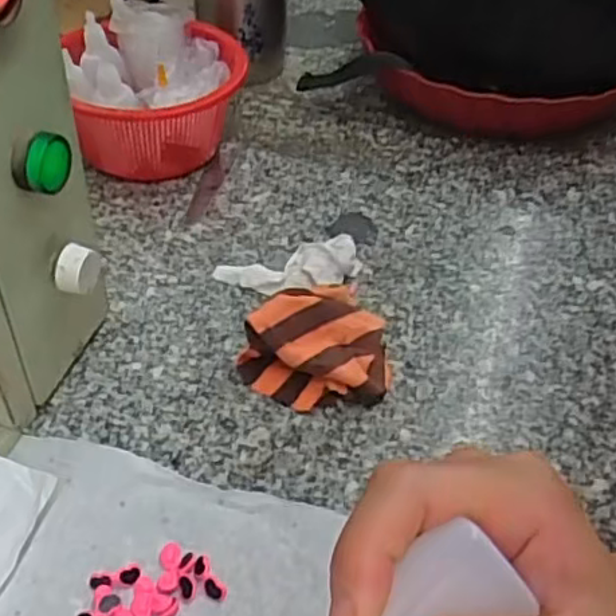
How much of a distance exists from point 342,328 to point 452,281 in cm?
11.7

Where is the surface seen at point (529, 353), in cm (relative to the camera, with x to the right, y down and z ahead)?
(13.5, 2.9, 49.3)

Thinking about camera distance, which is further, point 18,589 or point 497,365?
point 497,365

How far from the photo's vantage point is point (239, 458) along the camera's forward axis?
0.422m

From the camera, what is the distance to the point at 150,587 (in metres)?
0.358

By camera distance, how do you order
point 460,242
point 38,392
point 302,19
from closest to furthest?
1. point 38,392
2. point 460,242
3. point 302,19

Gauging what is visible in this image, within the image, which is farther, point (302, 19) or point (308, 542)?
point (302, 19)

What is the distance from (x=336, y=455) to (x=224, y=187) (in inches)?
10.09

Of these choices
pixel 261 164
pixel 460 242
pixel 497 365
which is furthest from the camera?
pixel 261 164

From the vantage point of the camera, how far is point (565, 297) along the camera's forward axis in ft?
1.749

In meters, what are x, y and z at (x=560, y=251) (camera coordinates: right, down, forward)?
(0.175, -0.038, 0.567)

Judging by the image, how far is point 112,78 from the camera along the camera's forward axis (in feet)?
1.841

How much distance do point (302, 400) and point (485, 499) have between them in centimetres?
24.8

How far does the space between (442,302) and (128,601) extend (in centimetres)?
27.6

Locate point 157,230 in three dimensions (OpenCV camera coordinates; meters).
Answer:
(-0.108, -0.055, 0.561)

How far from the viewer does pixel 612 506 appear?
41.4cm

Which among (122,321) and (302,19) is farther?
(302,19)

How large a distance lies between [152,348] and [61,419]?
0.072m

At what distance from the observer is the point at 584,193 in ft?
2.033

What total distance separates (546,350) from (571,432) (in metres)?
0.064

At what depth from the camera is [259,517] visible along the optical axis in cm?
39.4

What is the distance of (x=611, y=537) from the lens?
1.319ft

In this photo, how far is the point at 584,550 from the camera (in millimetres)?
211
